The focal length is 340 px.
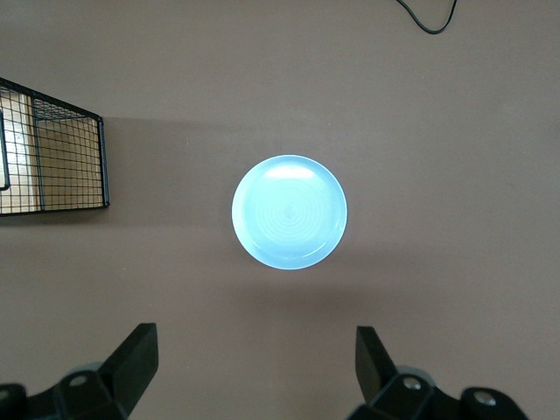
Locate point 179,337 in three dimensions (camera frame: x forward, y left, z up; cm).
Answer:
(59.1, 17.9, -22.1)

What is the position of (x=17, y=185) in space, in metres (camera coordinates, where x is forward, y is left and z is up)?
(0.404, 0.318, 0.031)

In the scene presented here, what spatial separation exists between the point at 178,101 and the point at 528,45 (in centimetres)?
55.9

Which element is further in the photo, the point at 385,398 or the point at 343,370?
the point at 343,370

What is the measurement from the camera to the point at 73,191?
0.513 metres

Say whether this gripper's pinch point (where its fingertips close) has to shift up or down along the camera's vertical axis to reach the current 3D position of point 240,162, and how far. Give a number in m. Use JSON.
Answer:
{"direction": "up", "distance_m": 0.141}

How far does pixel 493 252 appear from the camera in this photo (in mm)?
541

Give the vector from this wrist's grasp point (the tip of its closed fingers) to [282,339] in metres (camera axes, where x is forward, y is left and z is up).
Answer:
(0.414, -0.011, -0.159)

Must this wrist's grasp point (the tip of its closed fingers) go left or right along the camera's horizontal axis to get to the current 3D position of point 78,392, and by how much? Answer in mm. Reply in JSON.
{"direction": "left", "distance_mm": 50}

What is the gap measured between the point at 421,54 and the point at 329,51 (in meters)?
0.144

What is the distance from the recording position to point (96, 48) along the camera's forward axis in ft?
1.852

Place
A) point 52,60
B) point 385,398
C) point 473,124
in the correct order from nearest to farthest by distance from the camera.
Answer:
point 385,398 → point 473,124 → point 52,60

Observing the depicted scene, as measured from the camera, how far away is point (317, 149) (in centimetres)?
55.2

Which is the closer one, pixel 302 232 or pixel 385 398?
pixel 385 398

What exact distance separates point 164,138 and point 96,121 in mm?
115

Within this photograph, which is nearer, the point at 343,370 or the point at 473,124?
the point at 473,124

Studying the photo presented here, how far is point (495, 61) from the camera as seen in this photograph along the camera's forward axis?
0.521 m

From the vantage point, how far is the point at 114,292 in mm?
594

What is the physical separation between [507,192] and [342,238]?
0.271 metres

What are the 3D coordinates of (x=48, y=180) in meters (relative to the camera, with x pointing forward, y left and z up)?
(0.471, 0.328, 0.043)

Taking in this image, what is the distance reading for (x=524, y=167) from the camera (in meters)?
0.529

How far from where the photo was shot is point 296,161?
1.780ft

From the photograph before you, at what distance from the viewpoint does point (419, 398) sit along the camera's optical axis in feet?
0.319

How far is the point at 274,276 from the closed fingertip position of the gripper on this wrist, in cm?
41.1

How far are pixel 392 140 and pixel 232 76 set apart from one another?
0.280m

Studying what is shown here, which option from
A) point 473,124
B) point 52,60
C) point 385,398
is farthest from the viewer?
point 52,60

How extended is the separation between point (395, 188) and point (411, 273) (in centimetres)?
14.2
